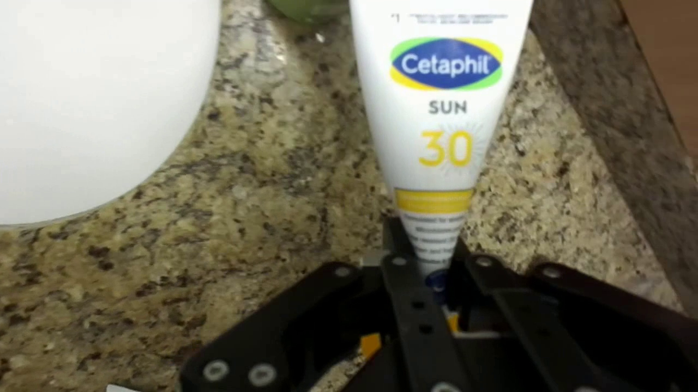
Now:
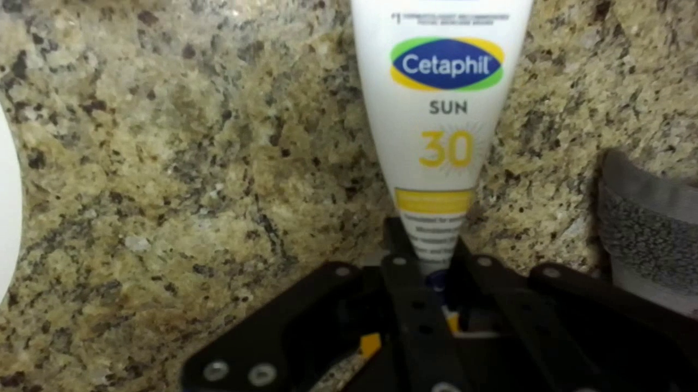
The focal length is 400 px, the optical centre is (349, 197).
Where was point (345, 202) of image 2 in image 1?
[376, 221]
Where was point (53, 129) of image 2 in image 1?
[233, 102]
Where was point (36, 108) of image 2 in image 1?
[231, 86]
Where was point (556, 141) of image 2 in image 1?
[512, 237]
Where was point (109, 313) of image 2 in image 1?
[192, 232]
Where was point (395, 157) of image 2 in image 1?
moved
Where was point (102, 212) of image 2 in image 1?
[230, 163]
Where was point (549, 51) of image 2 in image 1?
[526, 181]
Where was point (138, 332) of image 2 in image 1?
[202, 253]
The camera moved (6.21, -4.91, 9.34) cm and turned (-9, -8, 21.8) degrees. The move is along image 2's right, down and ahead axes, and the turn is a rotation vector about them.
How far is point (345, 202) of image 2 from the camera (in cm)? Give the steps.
In image 1: (376, 221)
Lens distortion: small
With the camera's turn undone = (376, 221) rotated by (9, 8, -21.8) degrees = (427, 136)
Shift in x = 427 - 345 = 82 px
Pixels from centre = 427 - 349 = 78 px
Depth = (focal length * move right - pixels from centre * move ahead) / shift = (400 * 6.21 - 78 * 9.34) / 82 = (2484 - 728.52) / 82 = 1755.48 / 82 = 21.4 cm
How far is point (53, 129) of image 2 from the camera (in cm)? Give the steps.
In image 1: (233, 102)
Lens distortion: small
With the camera's turn undone = (233, 102) rotated by (9, 8, -21.8) degrees = (248, 80)
Shift in x = 248 - 53 = 195 px
Pixels from centre = 248 - 349 = -101 px
Depth = (focal length * move right - pixels from centre * move ahead) / shift = (400 * 6.21 - (-101) * 9.34) / 195 = (2484 - (-943.34)) / 195 = 3427.34 / 195 = 17.6 cm
